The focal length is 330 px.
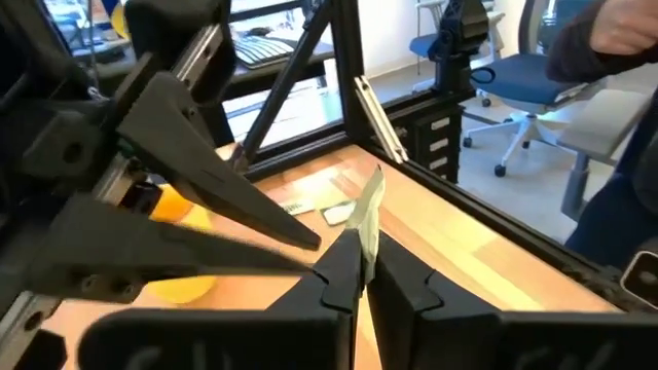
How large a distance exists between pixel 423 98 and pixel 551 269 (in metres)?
0.444

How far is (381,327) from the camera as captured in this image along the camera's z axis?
8.7cm

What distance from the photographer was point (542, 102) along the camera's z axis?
1.739m

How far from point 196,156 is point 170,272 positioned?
0.138ft

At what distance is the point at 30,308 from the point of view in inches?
4.28

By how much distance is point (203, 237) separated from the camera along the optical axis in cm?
11.4

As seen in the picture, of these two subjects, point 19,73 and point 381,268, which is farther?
point 19,73

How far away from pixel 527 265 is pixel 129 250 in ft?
1.110

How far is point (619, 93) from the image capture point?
0.722 meters

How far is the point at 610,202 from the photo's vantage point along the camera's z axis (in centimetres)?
65.4

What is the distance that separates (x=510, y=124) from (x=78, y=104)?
2659mm

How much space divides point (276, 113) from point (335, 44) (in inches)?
5.45

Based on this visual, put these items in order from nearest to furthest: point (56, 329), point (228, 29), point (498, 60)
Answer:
point (228, 29), point (56, 329), point (498, 60)

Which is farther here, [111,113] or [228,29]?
[228,29]

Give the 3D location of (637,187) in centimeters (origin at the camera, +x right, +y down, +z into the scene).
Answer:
(55.1, -0.2, 59.3)

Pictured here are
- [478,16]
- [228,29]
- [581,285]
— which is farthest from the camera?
[478,16]

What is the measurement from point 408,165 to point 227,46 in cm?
37.9

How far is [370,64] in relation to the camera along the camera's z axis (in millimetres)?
3447

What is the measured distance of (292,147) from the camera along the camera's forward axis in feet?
1.927

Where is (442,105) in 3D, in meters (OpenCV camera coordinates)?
(0.219, -0.164, 0.654)

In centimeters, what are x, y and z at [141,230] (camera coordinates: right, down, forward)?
(-6.3, 1.4, 11.0)

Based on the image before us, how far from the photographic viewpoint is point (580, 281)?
29.8 centimetres

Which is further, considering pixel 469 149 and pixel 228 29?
pixel 469 149
